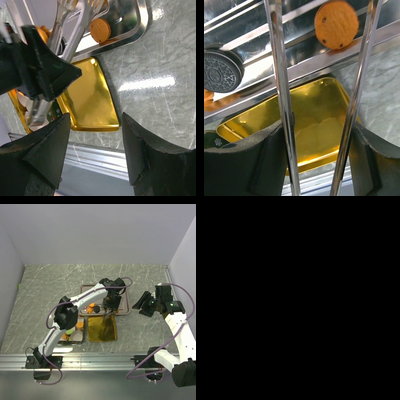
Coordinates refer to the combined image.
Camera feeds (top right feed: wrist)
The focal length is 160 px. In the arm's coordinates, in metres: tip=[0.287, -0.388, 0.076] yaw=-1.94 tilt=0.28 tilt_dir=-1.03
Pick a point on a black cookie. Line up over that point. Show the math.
Black cookie: pixel (217, 73)
Where the gripper would land: (313, 84)
Error right in the image: about -0.095 m
Error up in the image: about 0.029 m
Image right, in the arm's axes = (cos(yaw), sin(yaw)) = (cos(-1.94), sin(-1.94)) = (-0.361, -0.933)
Image up, in the arm's axes = (-sin(yaw), cos(yaw)) = (0.933, -0.361)
Move = error right * image right + error up * image up = -0.095 * (-0.361, -0.933) + 0.029 * (0.933, -0.361) = (0.061, 0.078) m
Target = tip + move = (0.287, -0.388) + (0.061, 0.078) = (0.348, -0.310) m
Length of the move = sqrt(0.061^2 + 0.078^2) = 0.099 m
Lined up already (within 0.02 m)? 0.099 >= 0.02, so no
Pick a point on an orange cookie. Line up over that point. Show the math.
Orange cookie: pixel (336, 25)
Where the gripper would land: (313, 84)
Error right in the image: about 0.024 m
Error up in the image: about 0.069 m
Image right, in the arm's axes = (cos(yaw), sin(yaw)) = (cos(-1.94), sin(-1.94)) = (-0.361, -0.933)
Image up, in the arm's axes = (-sin(yaw), cos(yaw)) = (0.933, -0.361)
Move = error right * image right + error up * image up = 0.024 * (-0.361, -0.933) + 0.069 * (0.933, -0.361) = (0.056, -0.047) m
Target = tip + move = (0.287, -0.388) + (0.056, -0.047) = (0.343, -0.435) m
Length of the move = sqrt(0.056^2 + (-0.047)^2) = 0.073 m
Lined up already (within 0.02 m)? 0.073 >= 0.02, so no
